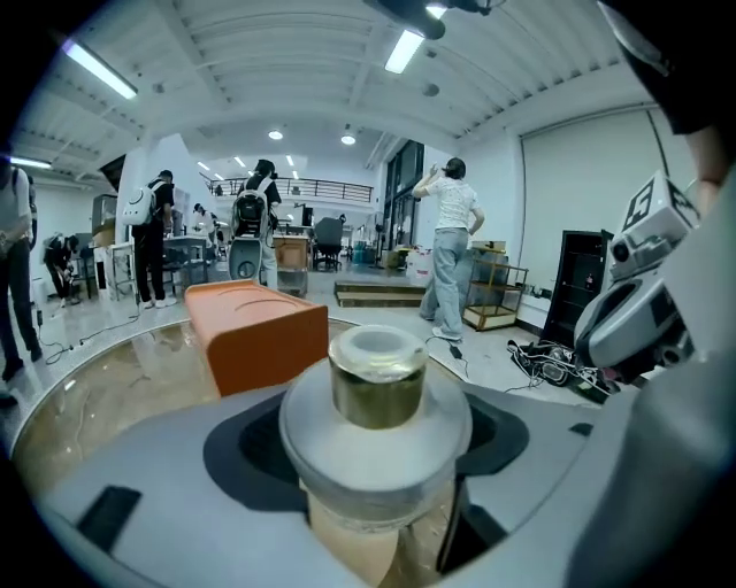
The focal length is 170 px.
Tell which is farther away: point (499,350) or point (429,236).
The more distant is point (429,236).
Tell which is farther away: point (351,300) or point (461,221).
The more distant is point (351,300).
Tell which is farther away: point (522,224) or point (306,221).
The more distant is point (306,221).
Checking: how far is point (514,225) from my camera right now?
It's roughly 5.8 feet from the lens.
